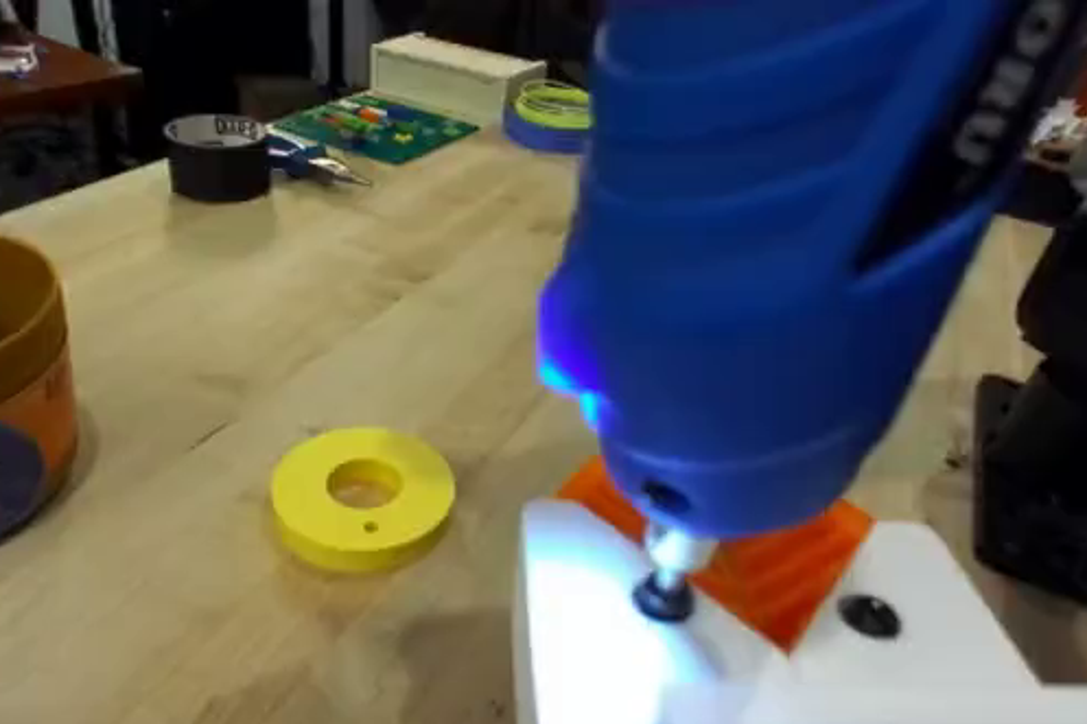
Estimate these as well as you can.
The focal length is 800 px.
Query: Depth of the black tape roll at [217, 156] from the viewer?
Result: Around 0.652 m.
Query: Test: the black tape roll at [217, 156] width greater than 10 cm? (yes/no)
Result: No.
